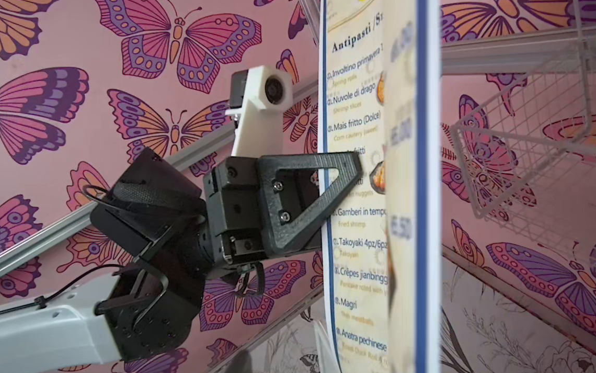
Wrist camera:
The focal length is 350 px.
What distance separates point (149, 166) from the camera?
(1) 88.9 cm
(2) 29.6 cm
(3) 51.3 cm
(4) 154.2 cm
(2)

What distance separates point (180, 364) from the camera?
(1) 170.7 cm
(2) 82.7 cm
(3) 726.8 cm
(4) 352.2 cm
(2)

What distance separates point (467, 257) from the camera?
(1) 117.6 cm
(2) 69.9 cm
(2)

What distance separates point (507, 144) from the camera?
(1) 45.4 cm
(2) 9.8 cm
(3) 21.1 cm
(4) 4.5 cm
(1)

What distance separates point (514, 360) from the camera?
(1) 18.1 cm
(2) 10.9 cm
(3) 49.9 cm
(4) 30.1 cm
(3)

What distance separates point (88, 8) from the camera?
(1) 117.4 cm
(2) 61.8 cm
(2)

